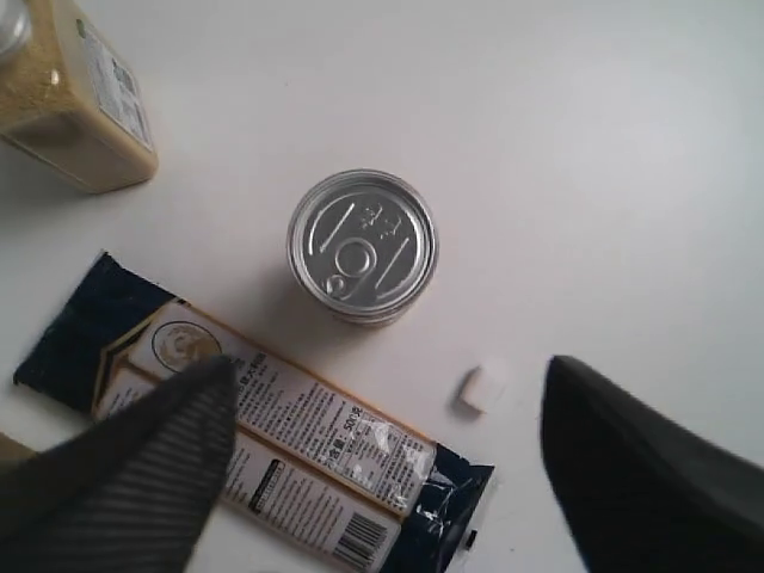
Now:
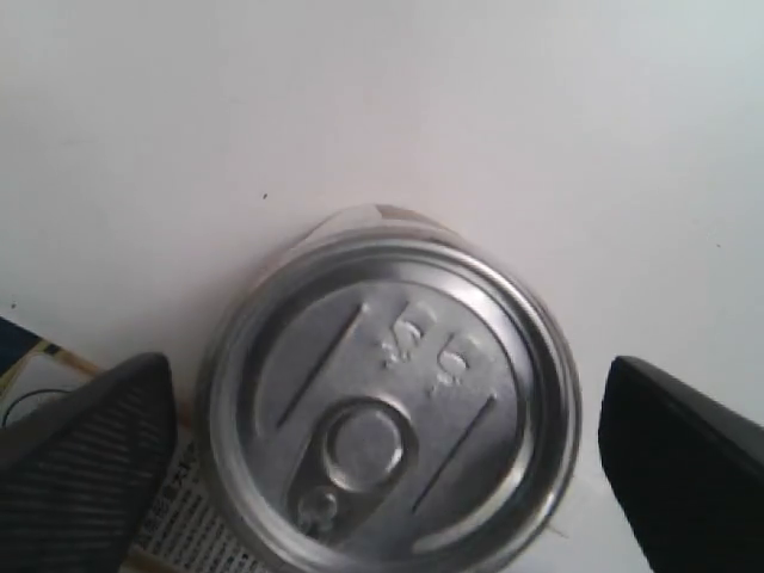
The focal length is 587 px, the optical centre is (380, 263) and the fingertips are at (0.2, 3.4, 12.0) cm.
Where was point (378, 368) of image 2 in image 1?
[359, 228]
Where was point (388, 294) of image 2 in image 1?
[364, 198]
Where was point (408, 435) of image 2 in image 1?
[372, 254]
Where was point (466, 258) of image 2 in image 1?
[396, 184]
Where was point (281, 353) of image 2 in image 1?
[321, 221]
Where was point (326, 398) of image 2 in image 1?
[338, 239]
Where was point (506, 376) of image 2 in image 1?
[412, 232]
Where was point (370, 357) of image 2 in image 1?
[356, 223]
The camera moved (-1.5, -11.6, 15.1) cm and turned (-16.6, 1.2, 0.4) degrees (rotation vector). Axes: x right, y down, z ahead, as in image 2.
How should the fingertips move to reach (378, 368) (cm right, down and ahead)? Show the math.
Same point in image 1: (359, 228)
Lens distortion: small
Without the rotation = (359, 228) rotated by (16.6, -1.2, -0.4) degrees = (344, 49)
Shift in y = 49 − 368 = -319 px
Pixels from centre = 49 − 263 = -214 px
Depth = (focal length × move down − pixels from centre × move ahead) / shift = (587 × (-11.6) − (-214) × 15.1) / (-319) = (-6809.2 − (-3231.4)) / (-319) = -3577.8 / (-319) = 11.2 cm
Right of the camera = (x − centre x) × depth / focal length = (378 − 380) × 11.2 / 587 = 0.0 cm
Down from the camera = (y − centre y) × depth / focal length = (368 − 263) × 11.2 / 587 = 2.0 cm
From the fingertips = (right, down, depth) − fingertips = (0.0, 2.0, 11.2) − (0.2, 3.4, 12.0) = (-0.2, -1.4, -0.8) cm
Between the fingers? maybe
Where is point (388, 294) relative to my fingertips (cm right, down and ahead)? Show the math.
Same point in image 1: (364, 198)
Lens distortion: small
Without the rotation = (364, 198) rotated by (16.6, -1.2, -0.4) degrees = (349, 15)
Shift in y = 15 − 294 = -279 px
Pixels from centre = 15 − 263 = -248 px
Depth = (focal length × move down − pixels from centre × move ahead) / shift = (587 × (-11.6) − (-248) × 15.1) / (-279) = (-6809.2 − (-3744.8)) / (-279) = -3064.4 / (-279) = 11.0 cm
Right of the camera = (x − centre x) × depth / focal length = (388 − 380) × 11.0 / 587 = 0.1 cm
Down from the camera = (y − centre y) × depth / focal length = (294 − 263) × 11.0 / 587 = 0.6 cm
From the fingertips = (right, down, depth) − fingertips = (0.1, 0.6, 11.0) − (0.2, 3.4, 12.0) = (-0.1, -2.8, -1.0) cm
Between the fingers? no
